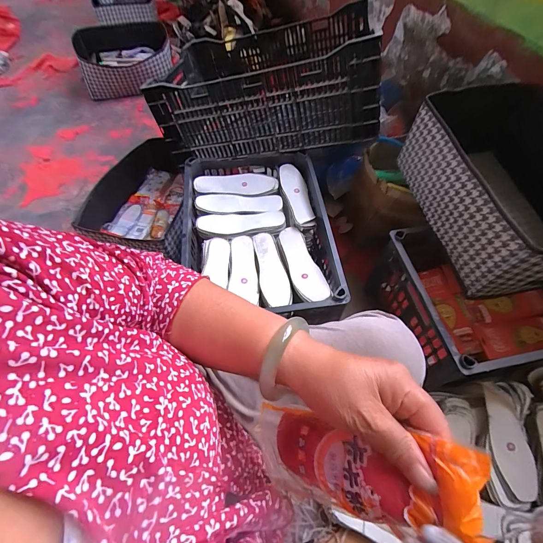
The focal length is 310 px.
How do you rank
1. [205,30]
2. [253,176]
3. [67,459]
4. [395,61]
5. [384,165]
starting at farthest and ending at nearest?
[205,30] → [395,61] → [384,165] → [253,176] → [67,459]

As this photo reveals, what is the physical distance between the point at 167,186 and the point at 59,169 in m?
0.583

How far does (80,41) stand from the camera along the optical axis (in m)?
1.918

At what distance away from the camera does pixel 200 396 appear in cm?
26.0

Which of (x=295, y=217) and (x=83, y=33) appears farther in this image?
(x=83, y=33)

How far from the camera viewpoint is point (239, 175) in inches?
35.23

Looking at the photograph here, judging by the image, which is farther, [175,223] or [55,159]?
[55,159]

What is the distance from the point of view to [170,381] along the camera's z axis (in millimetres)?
246

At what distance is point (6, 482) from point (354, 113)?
86.6 centimetres

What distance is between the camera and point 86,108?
5.561 ft

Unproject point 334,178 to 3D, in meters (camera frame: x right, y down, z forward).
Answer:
(0.212, -0.310, 1.038)

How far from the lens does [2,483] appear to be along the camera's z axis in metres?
0.135

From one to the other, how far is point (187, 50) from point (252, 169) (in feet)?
1.945

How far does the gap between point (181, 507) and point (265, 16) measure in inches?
86.27

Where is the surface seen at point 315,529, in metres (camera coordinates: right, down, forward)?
(0.093, 0.543, 0.654)

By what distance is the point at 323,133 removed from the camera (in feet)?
2.784

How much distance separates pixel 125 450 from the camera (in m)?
0.178

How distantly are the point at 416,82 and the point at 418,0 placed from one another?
228 mm

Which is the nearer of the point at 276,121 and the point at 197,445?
the point at 197,445

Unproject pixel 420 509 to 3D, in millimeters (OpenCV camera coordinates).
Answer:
(96, 154, 201)

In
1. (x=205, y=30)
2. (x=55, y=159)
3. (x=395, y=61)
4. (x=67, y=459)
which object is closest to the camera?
(x=67, y=459)

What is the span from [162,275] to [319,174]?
82.6cm

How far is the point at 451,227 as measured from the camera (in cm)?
65.2
